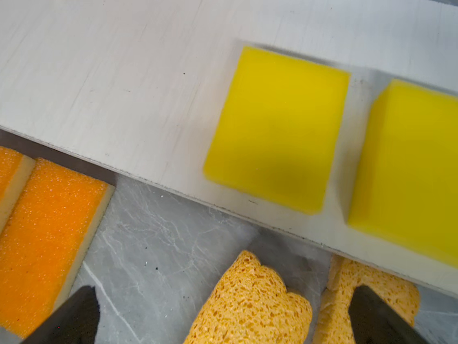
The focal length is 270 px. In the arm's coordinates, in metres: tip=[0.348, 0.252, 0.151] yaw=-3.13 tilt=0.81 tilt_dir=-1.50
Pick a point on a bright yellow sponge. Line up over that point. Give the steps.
Bright yellow sponge: at (430, 200)
Spot straight below the gripper: (233, 273)
Offset right in the picture: about 0.106 m
Offset up in the picture: about 0.037 m
Picture right, in the arm's axes = (cos(yaw), sin(yaw)) = (cos(-3.13), sin(-3.13)) = (-1.000, -0.012)
Picture up, in the arm's axes = (-sin(yaw), cos(yaw)) = (0.012, -1.000)
Move = offset right * picture right + offset up * picture up = 0.106 * (-1.000, -0.012) + 0.037 * (0.012, -1.000) = (-0.106, -0.038) m
New position = tip + move = (0.348, 0.252) + (-0.106, -0.038) = (0.242, 0.214) m
Distance to move = sqrt((-0.106)^2 + (-0.038)^2) = 0.113 m
Lined up before moving (within 0.02 m)? 0.113 >= 0.02, so no
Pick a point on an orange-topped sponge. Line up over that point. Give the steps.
Orange-topped sponge: at (31, 269)
Spot straight below the gripper: (233, 273)
Offset right in the picture: about -0.156 m
Offset up in the picture: about 0.001 m
Picture right, in the arm's axes = (cos(yaw), sin(yaw)) = (cos(-3.13), sin(-3.13)) = (-1.000, -0.012)
Picture up, in the arm's axes = (-sin(yaw), cos(yaw)) = (0.012, -1.000)
Move = offset right * picture right + offset up * picture up = -0.156 * (-1.000, -0.012) + 0.001 * (0.012, -1.000) = (0.156, 0.001) m
New position = tip + move = (0.348, 0.252) + (0.156, 0.001) = (0.504, 0.253) m
Distance to move = sqrt(0.156^2 + 0.001^2) = 0.156 m
Lined up before moving (within 0.02 m)? 0.156 >= 0.02, so no
